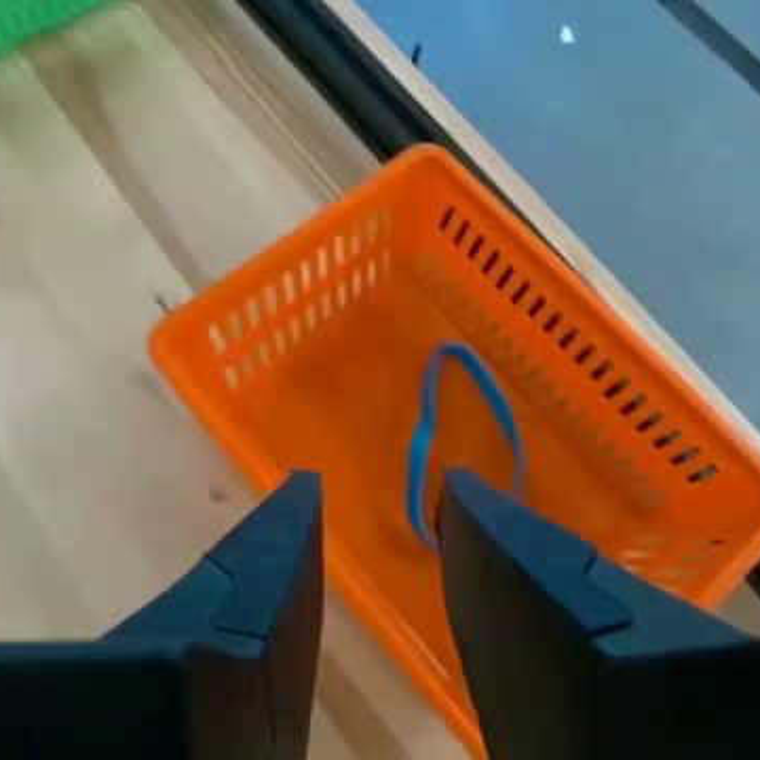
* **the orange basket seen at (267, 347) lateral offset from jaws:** Left 3.0 cm.
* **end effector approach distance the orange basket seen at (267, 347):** 12.6 cm.
